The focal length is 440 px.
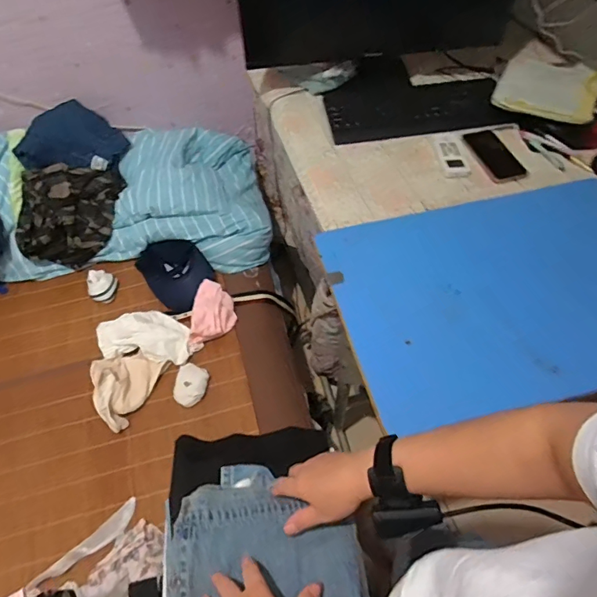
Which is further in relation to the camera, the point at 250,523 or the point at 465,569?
the point at 250,523

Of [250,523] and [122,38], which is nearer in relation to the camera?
[250,523]

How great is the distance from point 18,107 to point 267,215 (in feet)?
2.74

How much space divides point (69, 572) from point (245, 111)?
135.4cm

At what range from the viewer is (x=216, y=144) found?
52.34 inches

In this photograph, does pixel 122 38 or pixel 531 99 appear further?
pixel 122 38

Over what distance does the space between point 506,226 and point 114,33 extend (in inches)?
46.03

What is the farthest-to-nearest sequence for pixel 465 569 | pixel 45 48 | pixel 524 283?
1. pixel 45 48
2. pixel 524 283
3. pixel 465 569

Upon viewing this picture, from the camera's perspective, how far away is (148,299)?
1182 millimetres

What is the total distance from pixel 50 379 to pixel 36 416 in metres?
0.09

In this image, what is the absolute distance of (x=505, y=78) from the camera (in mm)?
1092

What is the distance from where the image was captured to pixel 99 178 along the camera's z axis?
3.930ft

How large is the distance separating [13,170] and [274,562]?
1.21 metres

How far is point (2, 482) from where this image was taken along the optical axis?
909 mm

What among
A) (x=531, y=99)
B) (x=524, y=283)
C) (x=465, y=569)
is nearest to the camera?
(x=465, y=569)

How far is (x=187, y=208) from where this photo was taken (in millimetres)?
1189

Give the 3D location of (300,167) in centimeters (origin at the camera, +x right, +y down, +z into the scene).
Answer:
(0.3, -30.3, 99.9)

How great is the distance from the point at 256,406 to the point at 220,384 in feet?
0.33

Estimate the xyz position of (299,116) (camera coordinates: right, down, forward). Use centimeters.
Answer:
(0.0, -46.1, 108.8)

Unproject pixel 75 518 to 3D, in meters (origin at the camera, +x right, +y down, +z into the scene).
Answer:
(-0.447, 0.437, 0.874)

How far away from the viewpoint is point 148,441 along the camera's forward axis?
37.77 inches

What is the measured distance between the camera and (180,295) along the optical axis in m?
1.18

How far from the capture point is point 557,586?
20.8cm
